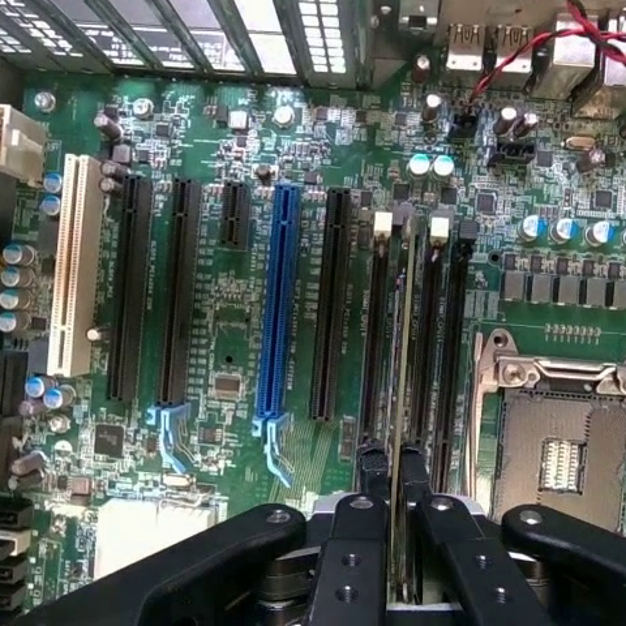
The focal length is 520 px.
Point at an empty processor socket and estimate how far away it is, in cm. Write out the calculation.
Location: (565, 444)
Edges: (502, 455), (623, 466)
Size in the image = √((623 - 502)² + (466 - 455)²) = 121 px
Real size ≈ 4.7 cm
Distance from the camera = focal length · real size / size in the image = 520 · 4.7 / 121 = 20.2 cm
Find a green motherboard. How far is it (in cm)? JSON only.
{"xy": [231, 378], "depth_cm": 20.6}
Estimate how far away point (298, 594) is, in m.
0.099
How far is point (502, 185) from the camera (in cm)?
20.2
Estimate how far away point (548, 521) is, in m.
0.102
